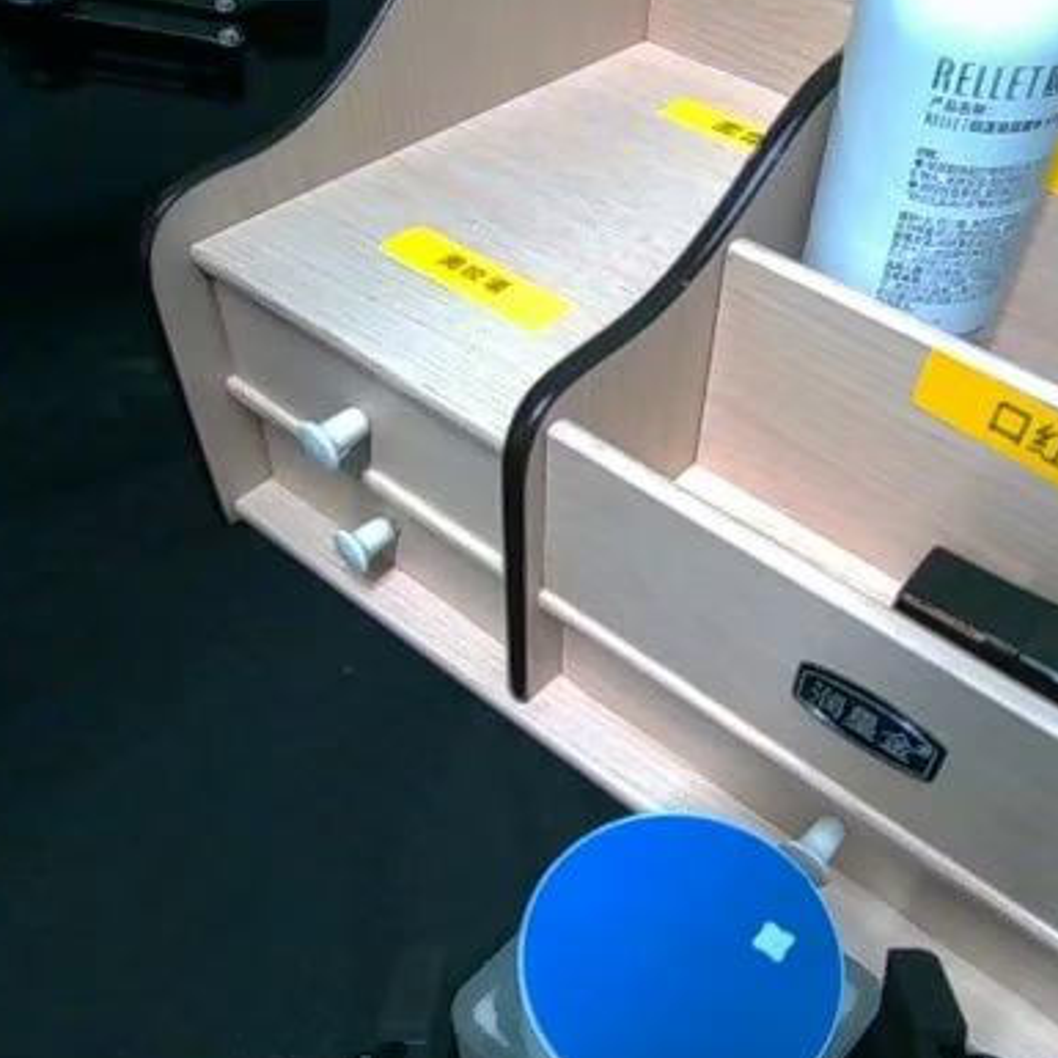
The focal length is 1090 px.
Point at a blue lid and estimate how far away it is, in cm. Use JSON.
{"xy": [682, 960], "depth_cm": 17.6}
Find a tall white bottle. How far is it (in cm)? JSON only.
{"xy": [963, 67], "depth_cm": 18.5}
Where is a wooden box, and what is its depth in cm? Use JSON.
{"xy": [638, 474], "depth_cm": 19.8}
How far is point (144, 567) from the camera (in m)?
0.295
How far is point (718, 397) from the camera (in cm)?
25.0
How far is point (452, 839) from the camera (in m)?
0.248
